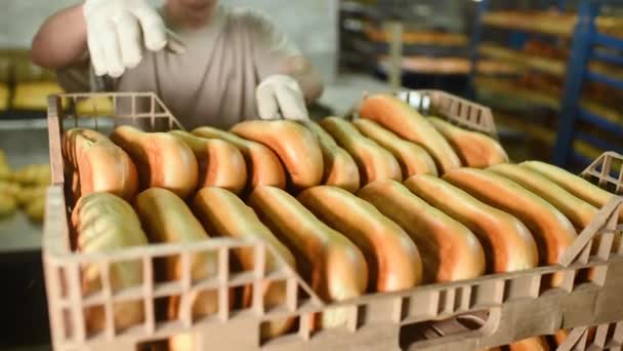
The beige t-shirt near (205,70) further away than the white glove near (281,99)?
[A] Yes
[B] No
[A] Yes
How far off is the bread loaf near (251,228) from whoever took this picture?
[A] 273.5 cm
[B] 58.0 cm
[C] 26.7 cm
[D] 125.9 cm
[D] 125.9 cm
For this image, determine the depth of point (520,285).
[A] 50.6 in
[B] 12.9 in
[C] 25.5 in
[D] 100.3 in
[A] 50.6 in
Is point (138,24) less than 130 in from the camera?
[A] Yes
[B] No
[A] Yes
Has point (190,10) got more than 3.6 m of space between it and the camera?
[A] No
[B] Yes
[A] No
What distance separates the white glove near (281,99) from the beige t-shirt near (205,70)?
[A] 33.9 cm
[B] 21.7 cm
[A] 33.9 cm
